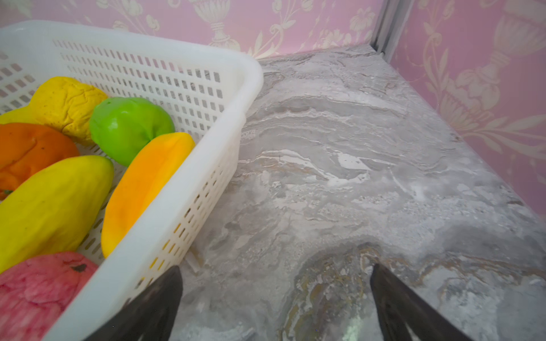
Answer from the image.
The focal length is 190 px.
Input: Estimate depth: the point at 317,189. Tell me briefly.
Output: The point at 317,189 lies at roughly 20.3 centimeters from the camera.
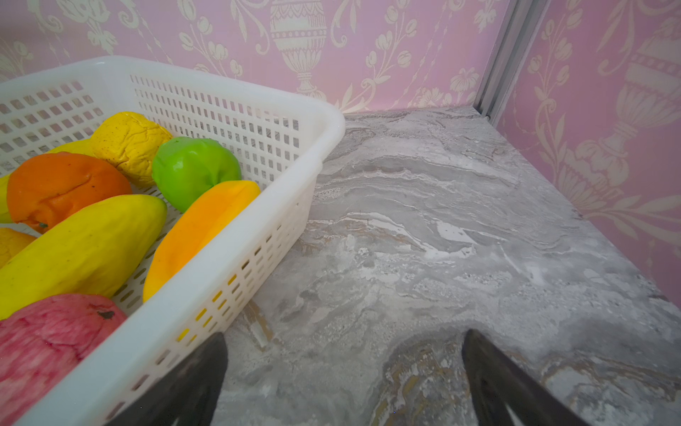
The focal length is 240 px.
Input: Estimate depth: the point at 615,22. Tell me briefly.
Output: The point at 615,22 lies at roughly 25.4 centimeters from the camera.
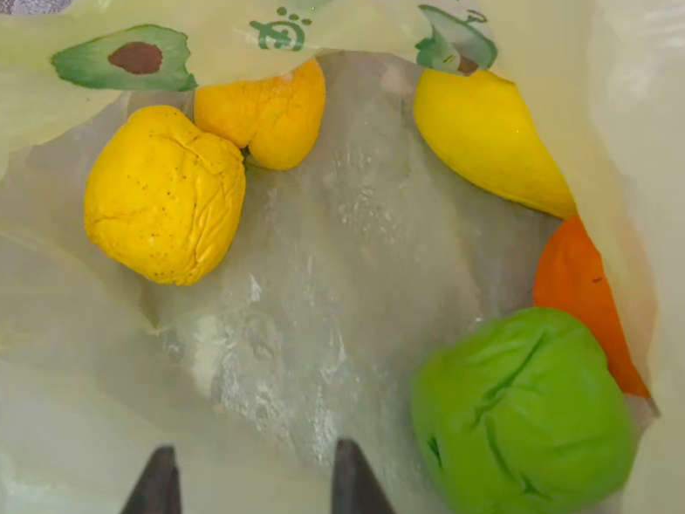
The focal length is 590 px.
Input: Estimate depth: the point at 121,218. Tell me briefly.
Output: The point at 121,218 lies at roughly 22.3 centimeters from the camera.
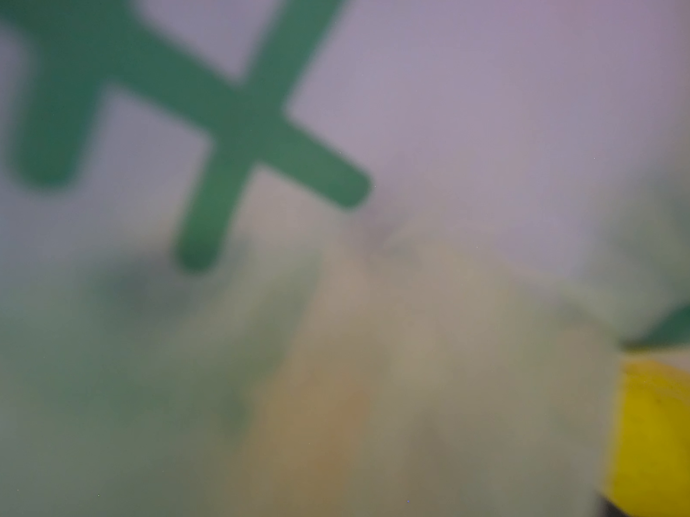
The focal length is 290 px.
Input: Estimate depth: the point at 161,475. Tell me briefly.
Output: The point at 161,475 lies at roughly 7.1 centimeters from the camera.
